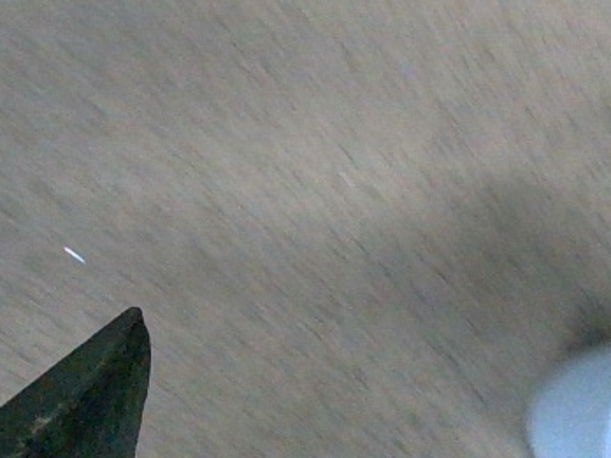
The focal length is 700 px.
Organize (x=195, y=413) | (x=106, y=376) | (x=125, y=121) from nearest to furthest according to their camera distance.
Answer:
(x=106, y=376) < (x=195, y=413) < (x=125, y=121)

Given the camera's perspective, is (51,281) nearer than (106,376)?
No

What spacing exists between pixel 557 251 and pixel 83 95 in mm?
220

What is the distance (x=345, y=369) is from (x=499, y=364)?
6.5 cm

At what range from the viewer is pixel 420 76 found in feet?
1.059

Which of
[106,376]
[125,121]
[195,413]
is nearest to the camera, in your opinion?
[106,376]

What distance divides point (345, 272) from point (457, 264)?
49mm

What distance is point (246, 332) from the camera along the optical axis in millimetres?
292

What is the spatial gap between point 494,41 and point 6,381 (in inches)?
10.19

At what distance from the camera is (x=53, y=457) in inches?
3.08

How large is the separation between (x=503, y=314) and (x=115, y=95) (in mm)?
194

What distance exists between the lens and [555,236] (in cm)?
30.6

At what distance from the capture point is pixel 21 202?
0.300 metres

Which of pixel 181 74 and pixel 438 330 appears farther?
pixel 181 74

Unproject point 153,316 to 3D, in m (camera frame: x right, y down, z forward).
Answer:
(-0.061, 0.035, 0.292)

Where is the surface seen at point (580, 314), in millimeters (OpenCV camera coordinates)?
(119, 37, 297)

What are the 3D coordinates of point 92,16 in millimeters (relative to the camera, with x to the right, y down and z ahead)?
(-96, -97, 322)

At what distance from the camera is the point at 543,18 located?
0.334 meters

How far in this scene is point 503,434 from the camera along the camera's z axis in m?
0.285

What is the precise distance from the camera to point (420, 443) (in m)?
0.284

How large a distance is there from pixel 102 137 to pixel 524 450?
0.220m

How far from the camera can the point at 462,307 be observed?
0.973ft

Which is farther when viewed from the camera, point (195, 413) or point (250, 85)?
point (250, 85)
